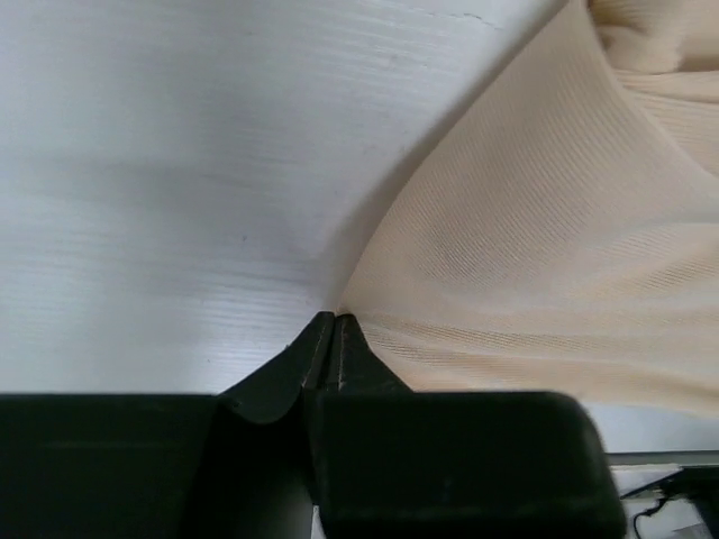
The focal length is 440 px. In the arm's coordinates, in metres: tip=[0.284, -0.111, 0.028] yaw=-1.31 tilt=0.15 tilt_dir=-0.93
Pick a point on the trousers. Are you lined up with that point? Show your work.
Trousers: at (539, 247)
Going straight down, the gripper lands at: (329, 283)
Gap right in the image ≈ 0.063 m
Gap up in the image ≈ 0.030 m
Image right, in the arm's axes = (cos(yaw), sin(yaw)) = (cos(-1.31), sin(-1.31)) = (0.258, -0.966)
Image up, in the arm's axes = (-sin(yaw), cos(yaw)) = (0.966, 0.258)
Move = gap right × image right + gap up × image up = 0.063 × (0.258, -0.966) + 0.030 × (0.966, 0.258) = (0.045, -0.053) m
Goal = tip + move = (0.284, -0.111) + (0.045, -0.053) = (0.329, -0.164) m
Length of the move = √(0.045² + (-0.053)²) = 0.070 m
Lined up (within 0.02 m)? 0.070 ≥ 0.02, so no
